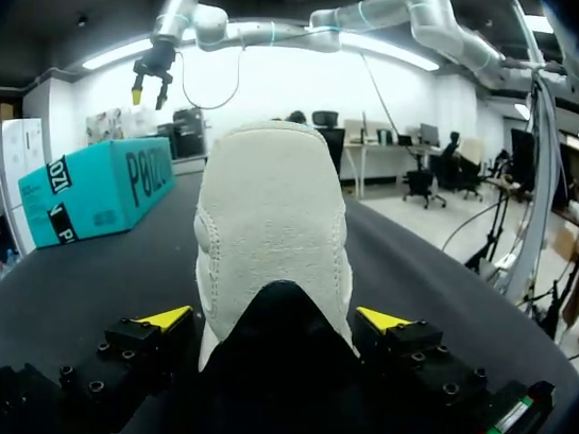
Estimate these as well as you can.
The spot at pixel [202, 124] is how far from the camera? 8.1 ft.
Find out if the spot at pixel [235, 224] is farther than 0.47 ft from the camera
True or false? False.
How much is the distance from the spot at pixel [190, 285] to the spot at pixel [235, 224]? 0.5 ft.
